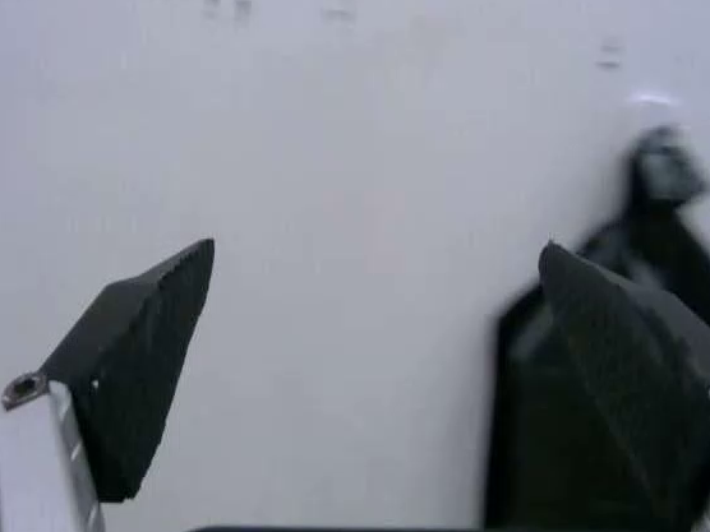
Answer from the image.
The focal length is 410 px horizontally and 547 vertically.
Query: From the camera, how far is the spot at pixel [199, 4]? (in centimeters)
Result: 39.0
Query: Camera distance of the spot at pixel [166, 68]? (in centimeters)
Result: 39.3
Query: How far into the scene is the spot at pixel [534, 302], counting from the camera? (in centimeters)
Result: 42.1
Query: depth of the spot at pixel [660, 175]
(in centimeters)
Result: 40.5
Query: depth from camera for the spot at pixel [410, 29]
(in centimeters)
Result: 41.0
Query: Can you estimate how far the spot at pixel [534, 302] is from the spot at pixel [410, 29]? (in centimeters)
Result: 24.0
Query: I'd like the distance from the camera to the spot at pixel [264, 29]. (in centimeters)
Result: 39.8
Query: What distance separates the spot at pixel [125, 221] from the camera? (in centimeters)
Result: 40.5
